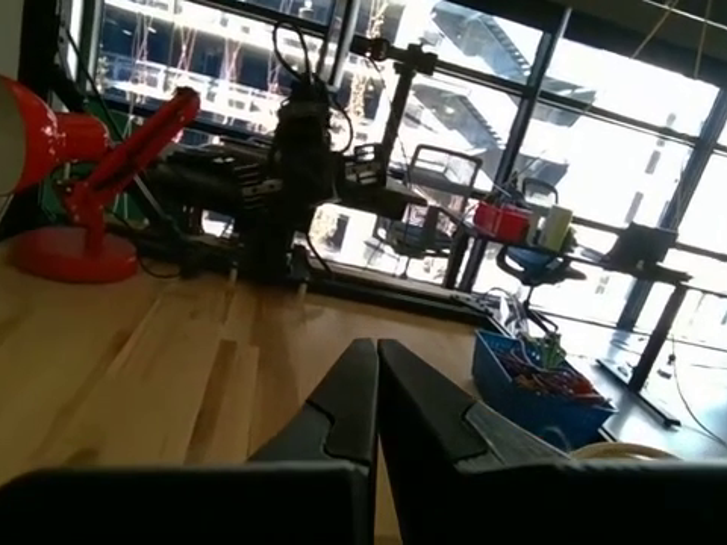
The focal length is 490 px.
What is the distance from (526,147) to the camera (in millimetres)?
3643

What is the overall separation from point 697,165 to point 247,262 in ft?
13.485

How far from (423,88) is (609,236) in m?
1.792

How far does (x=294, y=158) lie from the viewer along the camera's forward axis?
0.597 metres

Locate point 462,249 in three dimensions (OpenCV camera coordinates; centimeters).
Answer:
(55.8, -13.3, 282.4)

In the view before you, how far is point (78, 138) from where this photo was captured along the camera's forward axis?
0.537 m

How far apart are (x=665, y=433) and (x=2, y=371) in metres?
3.072

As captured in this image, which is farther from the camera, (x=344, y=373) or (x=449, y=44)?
(x=449, y=44)

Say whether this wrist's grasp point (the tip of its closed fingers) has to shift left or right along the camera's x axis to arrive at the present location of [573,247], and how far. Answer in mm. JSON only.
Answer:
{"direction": "right", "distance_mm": 1084}

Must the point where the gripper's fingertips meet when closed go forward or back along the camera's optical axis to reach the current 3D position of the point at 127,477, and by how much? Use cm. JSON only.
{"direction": "back", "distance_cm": 7.6}

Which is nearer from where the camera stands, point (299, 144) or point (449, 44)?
point (299, 144)

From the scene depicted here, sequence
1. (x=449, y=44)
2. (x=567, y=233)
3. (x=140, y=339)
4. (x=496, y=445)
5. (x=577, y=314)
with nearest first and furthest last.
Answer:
(x=496, y=445) < (x=140, y=339) < (x=567, y=233) < (x=449, y=44) < (x=577, y=314)

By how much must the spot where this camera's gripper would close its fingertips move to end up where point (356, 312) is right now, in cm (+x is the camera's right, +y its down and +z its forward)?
(-1.5, 4.2, 63.0)

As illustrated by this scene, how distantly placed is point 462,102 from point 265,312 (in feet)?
10.769

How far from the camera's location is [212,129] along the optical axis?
3.424 metres

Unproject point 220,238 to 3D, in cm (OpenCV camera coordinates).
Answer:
(-24.7, -5.9, 83.2)

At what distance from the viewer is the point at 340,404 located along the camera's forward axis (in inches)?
2.86

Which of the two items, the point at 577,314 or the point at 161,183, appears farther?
the point at 577,314

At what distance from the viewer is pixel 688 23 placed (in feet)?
11.639

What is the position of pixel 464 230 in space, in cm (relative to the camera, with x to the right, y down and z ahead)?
(52.0, -21.6, 259.0)

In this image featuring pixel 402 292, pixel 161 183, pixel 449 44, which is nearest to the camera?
pixel 402 292

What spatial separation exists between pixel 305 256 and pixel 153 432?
46.6 centimetres

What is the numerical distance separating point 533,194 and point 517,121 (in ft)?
1.816

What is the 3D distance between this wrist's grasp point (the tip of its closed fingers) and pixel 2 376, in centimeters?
39.6

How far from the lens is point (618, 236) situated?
8.788 feet

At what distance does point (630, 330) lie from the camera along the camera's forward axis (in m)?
3.864

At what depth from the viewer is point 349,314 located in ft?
2.371
